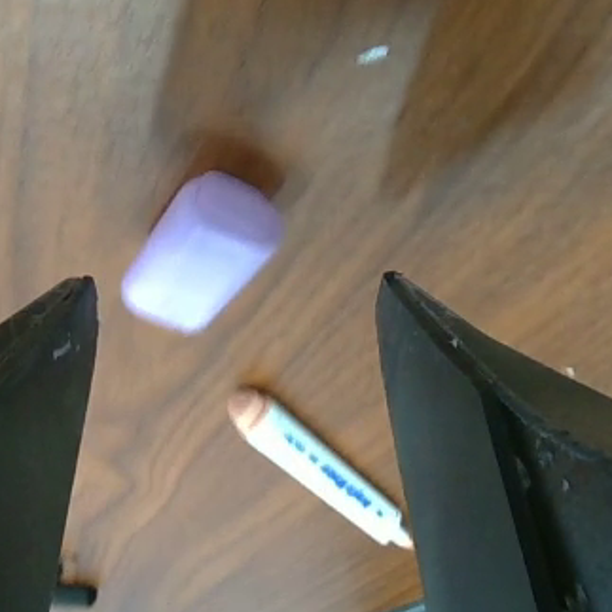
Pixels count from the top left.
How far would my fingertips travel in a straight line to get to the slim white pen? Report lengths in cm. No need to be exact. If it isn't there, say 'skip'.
Around 11 centimeters to the slim white pen.
